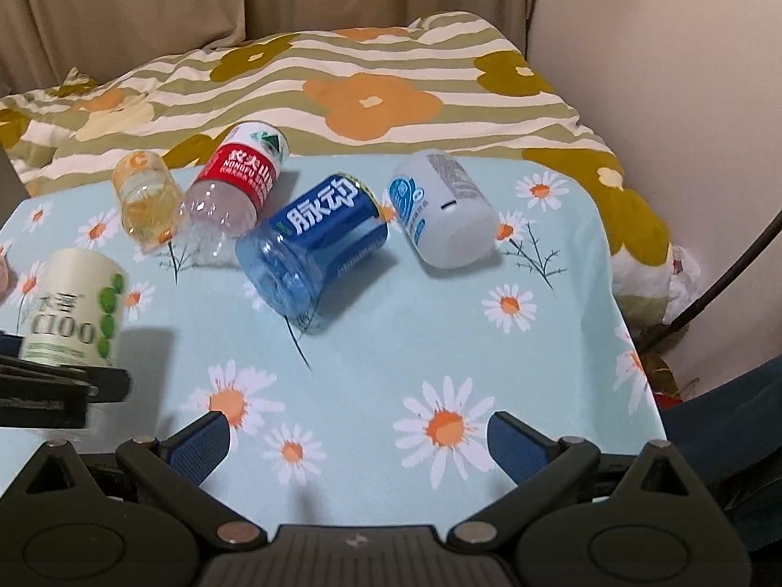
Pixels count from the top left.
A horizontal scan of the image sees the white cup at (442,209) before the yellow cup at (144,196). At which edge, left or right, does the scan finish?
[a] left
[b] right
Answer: a
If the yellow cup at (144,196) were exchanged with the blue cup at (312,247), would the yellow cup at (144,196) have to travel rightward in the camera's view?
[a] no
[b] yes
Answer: b
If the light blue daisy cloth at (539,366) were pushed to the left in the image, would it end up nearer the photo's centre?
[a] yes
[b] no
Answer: a
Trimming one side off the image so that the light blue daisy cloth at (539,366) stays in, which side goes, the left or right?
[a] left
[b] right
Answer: a
